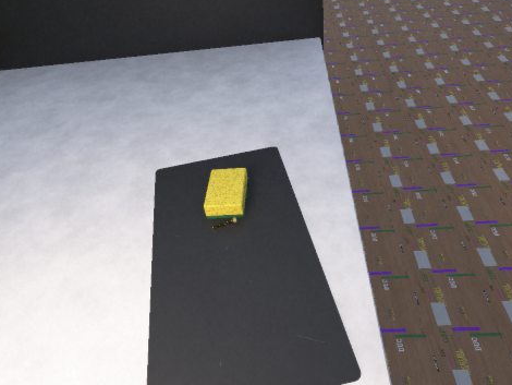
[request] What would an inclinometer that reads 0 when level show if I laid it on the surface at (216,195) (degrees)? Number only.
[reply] 0
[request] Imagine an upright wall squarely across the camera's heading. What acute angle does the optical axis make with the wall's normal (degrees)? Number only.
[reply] 41
